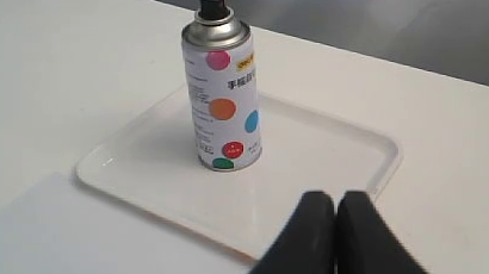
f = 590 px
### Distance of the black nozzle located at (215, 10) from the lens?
approx. 18.3 inches

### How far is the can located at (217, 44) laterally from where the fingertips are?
left 3.3 inches

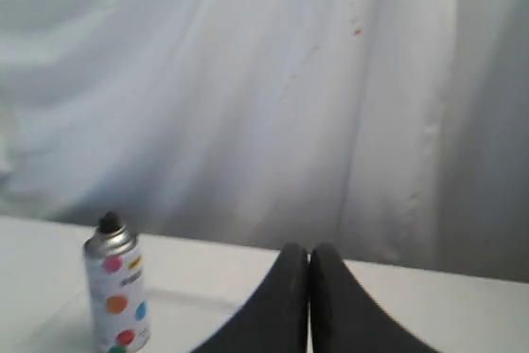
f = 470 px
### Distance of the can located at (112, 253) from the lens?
approx. 19.3 inches

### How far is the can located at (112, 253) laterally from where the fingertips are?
left 7.7 inches

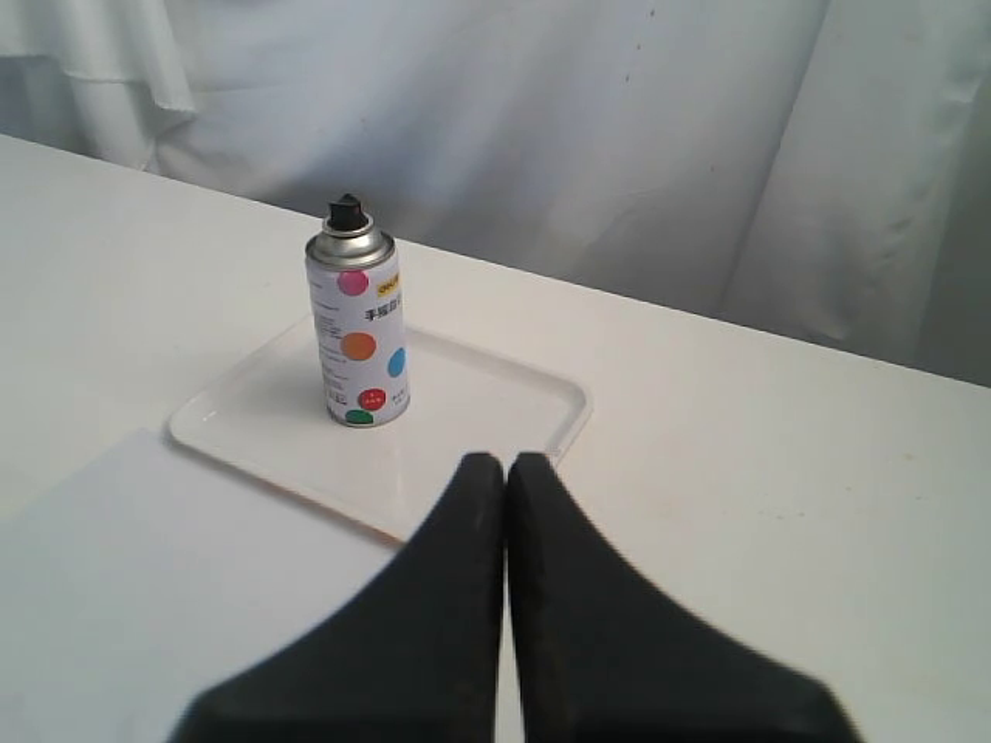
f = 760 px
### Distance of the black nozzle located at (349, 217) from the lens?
approx. 18.3 inches

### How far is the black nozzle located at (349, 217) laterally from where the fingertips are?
left 3.4 inches

